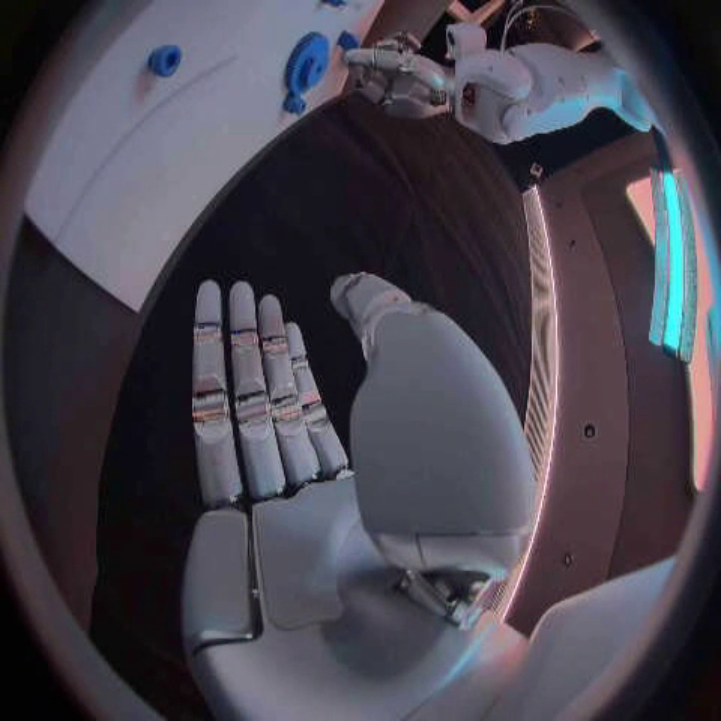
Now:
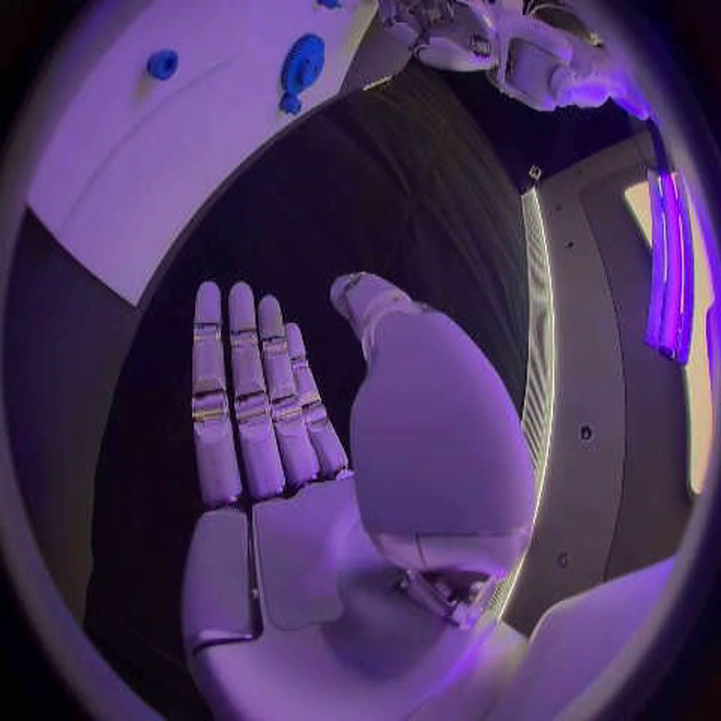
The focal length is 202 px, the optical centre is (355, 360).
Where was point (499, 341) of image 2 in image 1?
[501, 340]
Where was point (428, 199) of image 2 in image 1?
[430, 198]
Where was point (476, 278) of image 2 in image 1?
[478, 277]
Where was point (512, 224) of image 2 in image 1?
[514, 222]
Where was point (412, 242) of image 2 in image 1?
[414, 241]
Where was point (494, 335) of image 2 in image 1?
[497, 334]
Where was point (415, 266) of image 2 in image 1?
[417, 265]
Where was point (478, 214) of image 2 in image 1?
[479, 212]
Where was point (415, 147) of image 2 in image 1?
[416, 146]
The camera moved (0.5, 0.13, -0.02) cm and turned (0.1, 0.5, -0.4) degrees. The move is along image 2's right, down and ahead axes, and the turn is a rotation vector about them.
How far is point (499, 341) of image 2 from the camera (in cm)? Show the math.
Match in image 1: (501, 340)
Lens distortion: too large to triangulate
Depth by eye ≈ 98.2 cm
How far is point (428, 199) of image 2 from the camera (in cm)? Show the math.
Match in image 1: (430, 198)
Lens distortion: too large to triangulate
Depth by eye ≈ 85.9 cm
